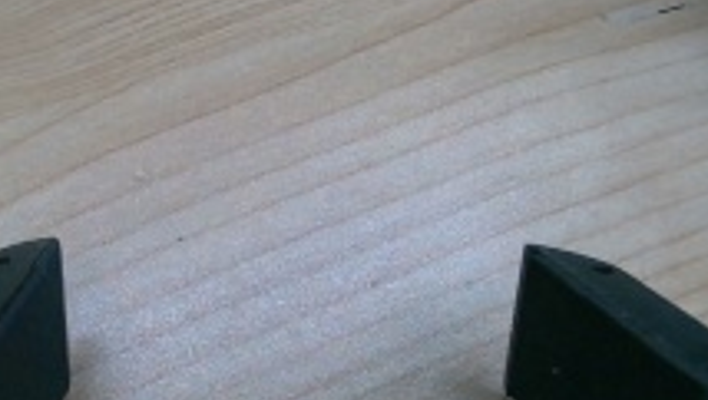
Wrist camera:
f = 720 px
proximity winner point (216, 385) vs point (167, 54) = Point (216, 385).
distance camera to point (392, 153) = 13.4 cm.
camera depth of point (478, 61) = 15.1 cm.
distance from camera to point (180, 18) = 14.3 cm.
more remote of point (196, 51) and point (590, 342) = Point (196, 51).
